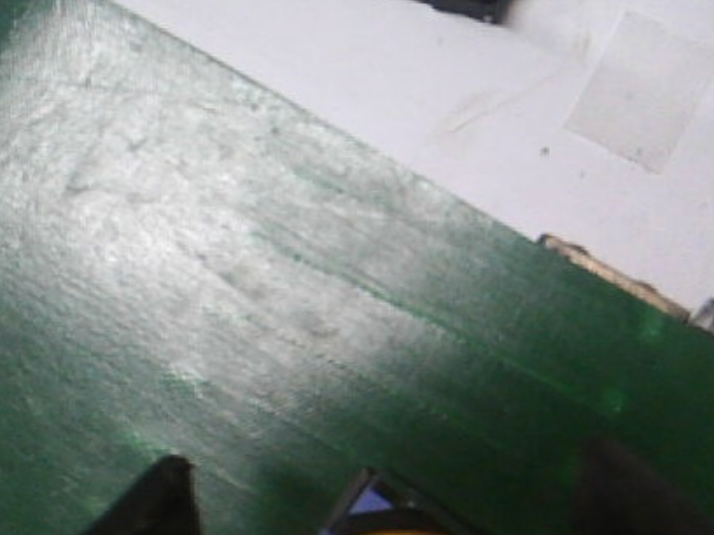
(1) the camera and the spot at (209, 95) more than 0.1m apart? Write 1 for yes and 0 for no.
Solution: 1
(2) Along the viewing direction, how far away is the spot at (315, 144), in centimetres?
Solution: 17.2
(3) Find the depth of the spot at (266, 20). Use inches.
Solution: 10.0
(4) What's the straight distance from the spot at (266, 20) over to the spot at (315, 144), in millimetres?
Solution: 97
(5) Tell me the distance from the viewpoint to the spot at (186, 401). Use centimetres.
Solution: 16.5
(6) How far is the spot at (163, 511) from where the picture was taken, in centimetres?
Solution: 10.1
